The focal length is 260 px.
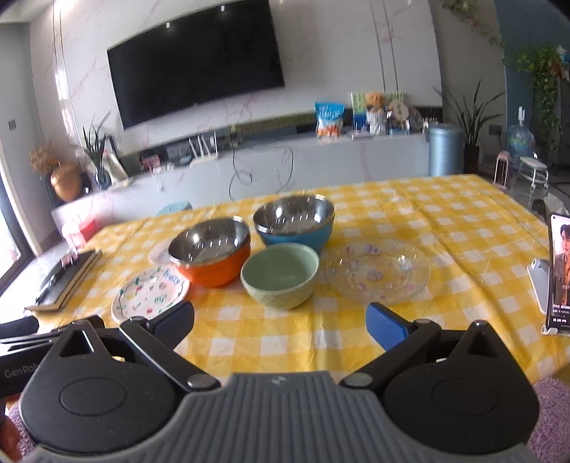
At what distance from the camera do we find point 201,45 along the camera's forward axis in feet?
4.287

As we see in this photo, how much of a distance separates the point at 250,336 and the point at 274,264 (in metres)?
0.106

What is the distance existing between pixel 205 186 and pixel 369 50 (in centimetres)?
144.5

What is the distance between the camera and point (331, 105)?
159.0 centimetres

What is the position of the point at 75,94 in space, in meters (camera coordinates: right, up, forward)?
(-1.681, 1.198, 1.449)

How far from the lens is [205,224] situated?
42.3 centimetres

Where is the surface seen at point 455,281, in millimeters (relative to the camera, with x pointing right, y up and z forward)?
(238, -56, 306)

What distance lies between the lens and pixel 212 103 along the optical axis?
5.281 ft

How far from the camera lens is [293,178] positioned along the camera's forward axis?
5.337 ft

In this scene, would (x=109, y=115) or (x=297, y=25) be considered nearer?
(x=297, y=25)

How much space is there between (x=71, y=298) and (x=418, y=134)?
73.81 inches

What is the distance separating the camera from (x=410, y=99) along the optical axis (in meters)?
1.544

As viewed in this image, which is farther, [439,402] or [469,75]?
[469,75]

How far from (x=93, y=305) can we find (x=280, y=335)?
35.2 centimetres

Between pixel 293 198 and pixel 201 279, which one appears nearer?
pixel 201 279

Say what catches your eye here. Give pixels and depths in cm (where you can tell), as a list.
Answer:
- stand [539,284]
- clear glass plate [378,275]
- green bowl [280,275]: 36.3 cm
- blue steel bowl [294,222]: 43.3 cm
- orange steel bowl [210,252]

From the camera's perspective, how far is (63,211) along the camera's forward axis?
1.750 m

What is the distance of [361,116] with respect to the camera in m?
1.617
